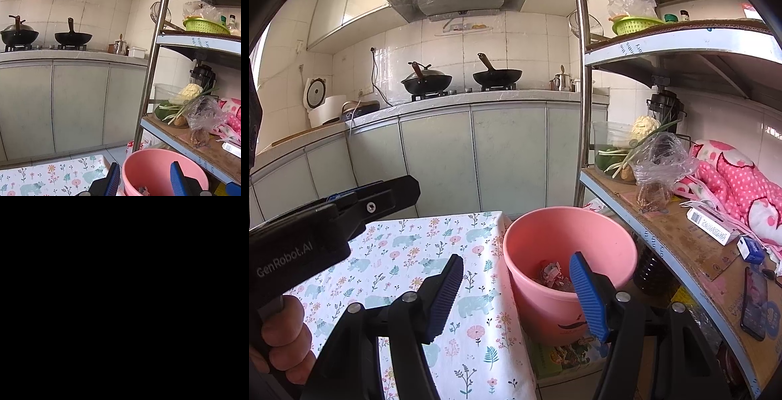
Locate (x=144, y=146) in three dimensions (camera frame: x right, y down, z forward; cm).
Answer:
(15.7, 32.5, 100.2)

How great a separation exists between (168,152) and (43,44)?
1.427 meters

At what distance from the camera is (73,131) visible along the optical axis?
1.094m

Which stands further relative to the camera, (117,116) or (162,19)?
(117,116)

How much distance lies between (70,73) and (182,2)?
986 millimetres

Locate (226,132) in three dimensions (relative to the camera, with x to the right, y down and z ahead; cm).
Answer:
(44.7, 13.1, 54.3)

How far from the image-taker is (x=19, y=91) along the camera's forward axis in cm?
83.6

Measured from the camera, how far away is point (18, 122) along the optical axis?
0.866 meters

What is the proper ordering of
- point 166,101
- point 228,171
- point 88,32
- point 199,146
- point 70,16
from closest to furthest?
1. point 228,171
2. point 199,146
3. point 166,101
4. point 70,16
5. point 88,32

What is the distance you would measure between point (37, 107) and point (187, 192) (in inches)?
40.48

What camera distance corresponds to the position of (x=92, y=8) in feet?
4.687

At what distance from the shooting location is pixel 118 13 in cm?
157.2

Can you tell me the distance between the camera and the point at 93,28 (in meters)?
1.502

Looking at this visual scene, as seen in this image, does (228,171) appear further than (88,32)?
No

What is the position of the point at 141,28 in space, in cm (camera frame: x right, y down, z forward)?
(17.9, -69.8, 142.9)

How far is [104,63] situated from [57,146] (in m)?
0.678

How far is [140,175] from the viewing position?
426 mm

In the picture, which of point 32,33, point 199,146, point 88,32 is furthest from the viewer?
point 88,32

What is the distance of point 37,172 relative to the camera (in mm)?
325

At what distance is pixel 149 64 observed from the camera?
0.693 metres

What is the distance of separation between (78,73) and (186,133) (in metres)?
0.757

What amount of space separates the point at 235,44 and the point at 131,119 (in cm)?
106.3

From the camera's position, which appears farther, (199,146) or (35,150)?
(35,150)
